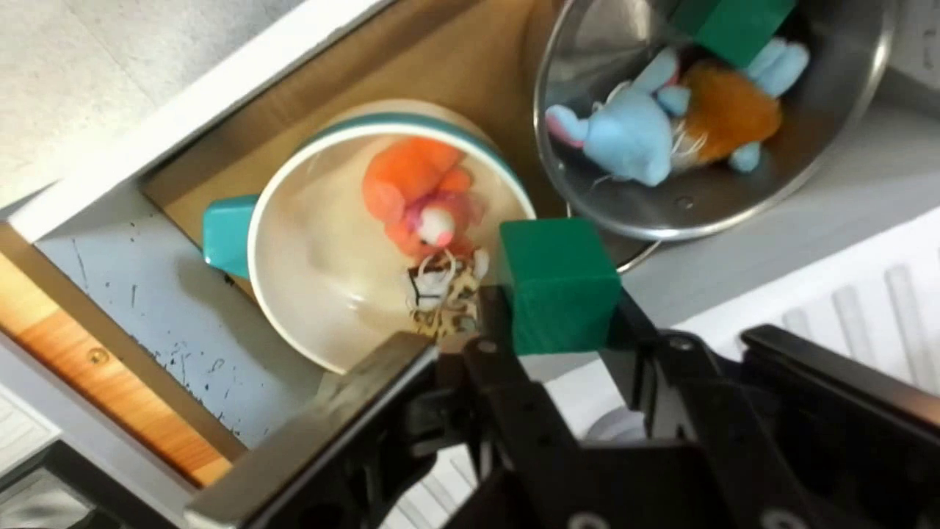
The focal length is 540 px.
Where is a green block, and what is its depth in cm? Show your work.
Pixel: (562, 286)
Edge pixels: (512, 291), (621, 278)
Span in pixels = √((621 − 512)² + (291 − 278)²) = 110 px
Actual span ≈ 3.0 cm
Distance from the camera = focal length × actual span ÷ span in pixels = 540 × 3.0 ÷ 110 = 14.7 cm
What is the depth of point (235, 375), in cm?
26.6
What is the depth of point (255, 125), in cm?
25.8
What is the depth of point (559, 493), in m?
0.07
